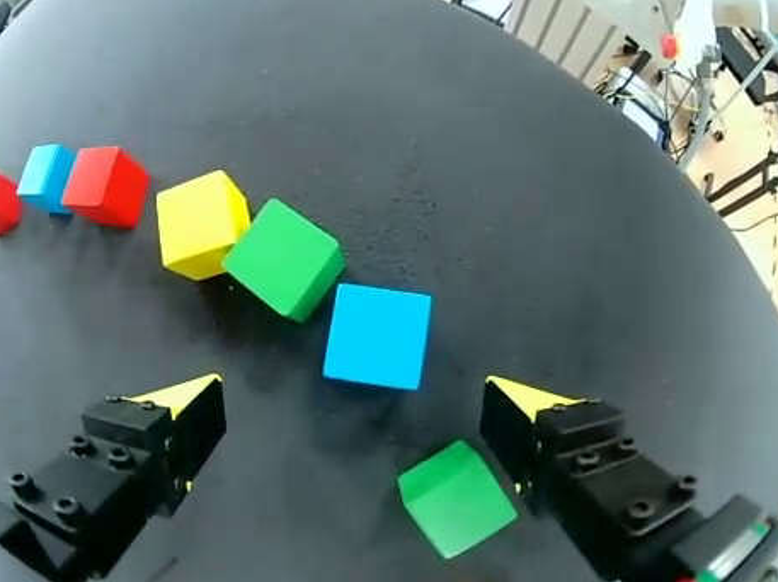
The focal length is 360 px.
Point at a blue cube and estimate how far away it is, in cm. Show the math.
Location: (378, 324)
Endpoints: (331, 329), (425, 343)
Size in pixels = sqrt((425 - 331)^2 + (343 - 329)^2) = 95 px
True size: about 3.0 cm
Distance = focal length * true size / size in pixels = 360 * 3.0 / 95 = 11.4 cm
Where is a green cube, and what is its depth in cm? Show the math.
Location: (288, 261)
Endpoints: (259, 296), (314, 225)
Size in pixels = sqrt((314 - 259)^2 + (296 - 225)^2) = 90 px
True size: about 3.0 cm
Distance = focal length * true size / size in pixels = 360 * 3.0 / 90 = 12.0 cm
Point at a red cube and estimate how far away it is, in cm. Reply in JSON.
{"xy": [106, 188], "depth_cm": 12.8}
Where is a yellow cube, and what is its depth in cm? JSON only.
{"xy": [205, 218], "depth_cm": 12.0}
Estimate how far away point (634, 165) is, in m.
0.153
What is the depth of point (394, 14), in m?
0.187
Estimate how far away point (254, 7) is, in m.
0.195
